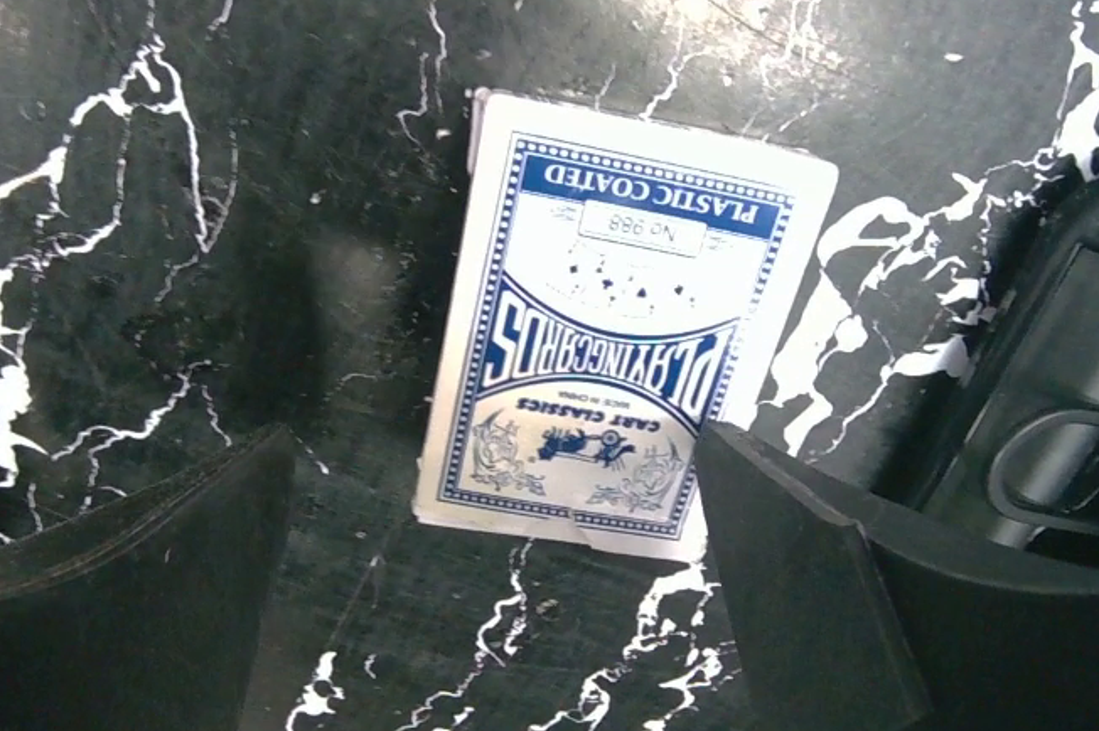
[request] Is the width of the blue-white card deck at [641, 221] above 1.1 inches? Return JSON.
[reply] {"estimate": true}
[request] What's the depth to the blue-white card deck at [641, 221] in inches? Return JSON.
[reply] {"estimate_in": 5.2}
